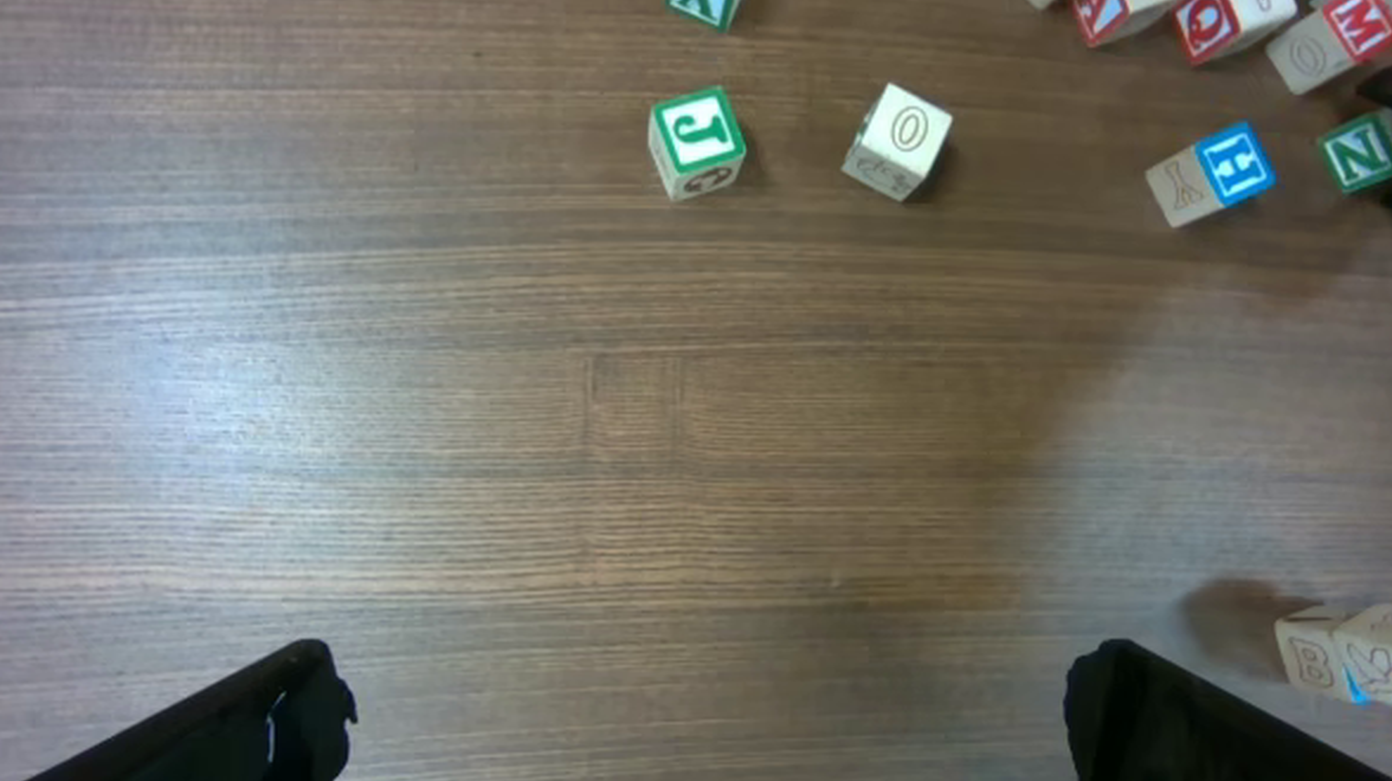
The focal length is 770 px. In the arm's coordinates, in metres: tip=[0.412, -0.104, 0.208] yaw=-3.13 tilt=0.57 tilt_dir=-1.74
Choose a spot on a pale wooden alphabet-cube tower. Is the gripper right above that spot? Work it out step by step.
Pale wooden alphabet-cube tower: at (898, 143)
Where the gripper would land: (653, 549)
Gap right in the image ≈ 0.093 m
Gap up in the image ≈ 0.163 m
Image right, in the arm's axes = (cos(yaw), sin(yaw)) = (cos(-3.13), sin(-3.13)) = (-1.000, -0.012)
Image up, in the arm's axes = (-sin(yaw), cos(yaw)) = (0.012, -1.000)
Move = gap right × image right + gap up × image up = 0.093 × (-1.000, -0.012) + 0.163 × (0.012, -1.000) = (-0.091, -0.164) m
Target = tip + move = (0.412, -0.104) + (-0.091, -0.164) = (0.321, -0.268) m
Length of the move = √((-0.091)² + (-0.164)²) = 0.188 m
Lined up (within 0.02 m)? 0.188 ≥ 0.02, so no
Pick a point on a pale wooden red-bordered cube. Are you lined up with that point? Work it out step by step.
Pale wooden red-bordered cube: at (1241, 27)
Where the gripper would land: (653, 549)
Gap right in the image ≈ 0.250 m
Gap up in the image ≈ 0.229 m
Image right, in the arm's axes = (cos(yaw), sin(yaw)) = (cos(-3.13), sin(-3.13)) = (-1.000, -0.012)
Image up, in the arm's axes = (-sin(yaw), cos(yaw)) = (0.012, -1.000)
Move = gap right × image right + gap up × image up = 0.250 × (-1.000, -0.012) + 0.229 × (0.012, -1.000) = (-0.247, -0.232) m
Target = tip + move = (0.412, -0.104) + (-0.247, -0.232) = (0.165, -0.336) m
Length of the move = √((-0.247)² + (-0.232)²) = 0.339 m
Lined up (within 0.02 m)? 0.339 ≥ 0.02, so no
